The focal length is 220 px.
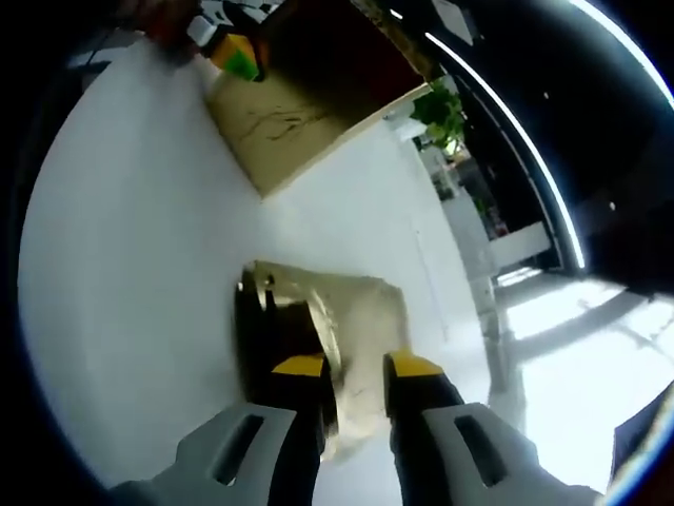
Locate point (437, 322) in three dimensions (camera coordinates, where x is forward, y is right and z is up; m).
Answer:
(0.423, 0.172, -0.141)

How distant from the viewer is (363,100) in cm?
11.2

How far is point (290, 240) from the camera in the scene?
0.189m

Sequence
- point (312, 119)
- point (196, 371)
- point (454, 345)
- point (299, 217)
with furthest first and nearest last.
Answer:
point (454, 345) → point (299, 217) → point (312, 119) → point (196, 371)

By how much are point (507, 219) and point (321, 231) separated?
6067mm

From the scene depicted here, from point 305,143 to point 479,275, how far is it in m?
1.105

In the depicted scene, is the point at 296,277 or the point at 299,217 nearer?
the point at 296,277

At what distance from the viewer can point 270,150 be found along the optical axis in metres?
0.149

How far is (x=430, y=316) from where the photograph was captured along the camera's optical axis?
1.301 ft

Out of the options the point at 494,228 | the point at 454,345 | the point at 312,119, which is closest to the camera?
the point at 312,119

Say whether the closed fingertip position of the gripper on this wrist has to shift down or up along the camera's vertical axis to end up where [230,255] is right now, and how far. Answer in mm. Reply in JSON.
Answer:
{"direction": "up", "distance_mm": 54}

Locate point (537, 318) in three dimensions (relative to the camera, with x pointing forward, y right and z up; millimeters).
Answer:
(2321, 2657, -949)

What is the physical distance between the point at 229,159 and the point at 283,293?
0.125 metres

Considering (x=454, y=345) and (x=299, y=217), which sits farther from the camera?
(x=454, y=345)

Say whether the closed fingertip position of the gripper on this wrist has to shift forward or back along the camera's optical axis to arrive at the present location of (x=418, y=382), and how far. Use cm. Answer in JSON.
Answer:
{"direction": "back", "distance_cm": 4.9}

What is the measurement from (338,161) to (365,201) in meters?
0.075

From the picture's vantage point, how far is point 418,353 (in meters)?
0.309

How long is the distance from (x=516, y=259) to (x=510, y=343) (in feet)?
12.032

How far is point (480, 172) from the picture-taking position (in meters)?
4.779

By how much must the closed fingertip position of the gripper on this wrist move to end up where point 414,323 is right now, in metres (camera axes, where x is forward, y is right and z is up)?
(0.204, 0.084, -0.054)

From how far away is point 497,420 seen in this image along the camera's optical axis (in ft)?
0.148

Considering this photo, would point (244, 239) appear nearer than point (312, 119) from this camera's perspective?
No

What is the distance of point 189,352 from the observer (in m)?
0.091

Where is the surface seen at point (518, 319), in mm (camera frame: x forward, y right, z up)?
(2695, 2577, -1043)

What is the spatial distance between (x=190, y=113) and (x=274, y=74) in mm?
90

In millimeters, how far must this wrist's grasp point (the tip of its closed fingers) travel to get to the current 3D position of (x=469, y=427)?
85

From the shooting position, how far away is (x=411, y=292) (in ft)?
1.177
